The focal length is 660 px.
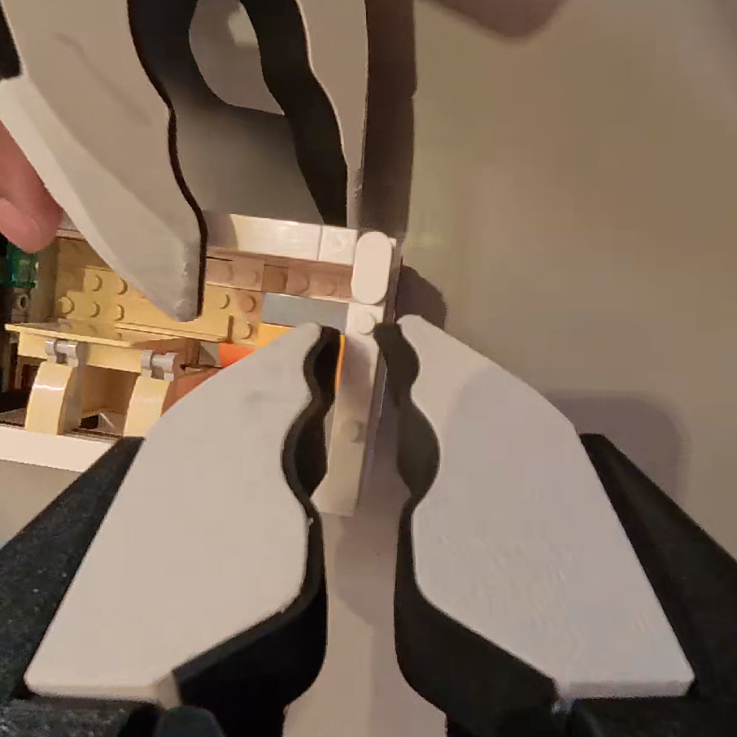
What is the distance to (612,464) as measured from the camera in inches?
3.54

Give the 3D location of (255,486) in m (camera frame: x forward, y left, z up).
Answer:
(0.086, 0.015, -0.016)

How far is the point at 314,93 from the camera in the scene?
153mm

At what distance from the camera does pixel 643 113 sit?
0.20 meters

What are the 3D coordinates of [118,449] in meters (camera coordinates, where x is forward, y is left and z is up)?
(0.092, 0.035, -0.012)

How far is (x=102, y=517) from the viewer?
3.18 inches

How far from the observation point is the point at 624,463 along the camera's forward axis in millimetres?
90

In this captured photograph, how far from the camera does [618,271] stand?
0.20m

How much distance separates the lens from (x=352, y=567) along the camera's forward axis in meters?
0.22

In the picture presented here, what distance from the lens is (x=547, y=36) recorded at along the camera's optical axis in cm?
20.2

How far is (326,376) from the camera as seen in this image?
0.12 m

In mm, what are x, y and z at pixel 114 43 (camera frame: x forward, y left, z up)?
(116, 45, 57)

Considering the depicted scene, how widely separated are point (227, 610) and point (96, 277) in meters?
0.14
